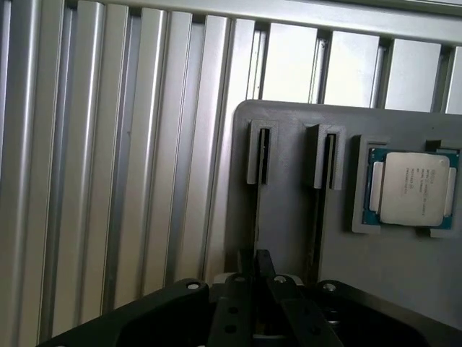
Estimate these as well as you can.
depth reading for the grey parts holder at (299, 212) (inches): 7
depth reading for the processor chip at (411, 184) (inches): 6
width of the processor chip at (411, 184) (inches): 2
